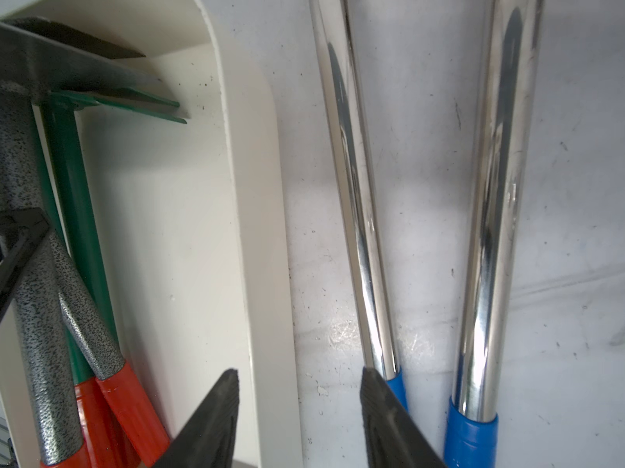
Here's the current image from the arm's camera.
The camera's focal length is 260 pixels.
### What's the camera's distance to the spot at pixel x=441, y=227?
Around 16.4 cm.

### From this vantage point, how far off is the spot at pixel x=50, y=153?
Around 18.7 cm.

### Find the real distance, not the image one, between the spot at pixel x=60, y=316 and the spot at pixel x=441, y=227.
Around 26.0 cm.

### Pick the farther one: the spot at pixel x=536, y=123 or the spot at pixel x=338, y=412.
The spot at pixel x=338, y=412.

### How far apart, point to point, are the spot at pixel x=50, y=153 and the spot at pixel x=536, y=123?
Around 31.6 cm.

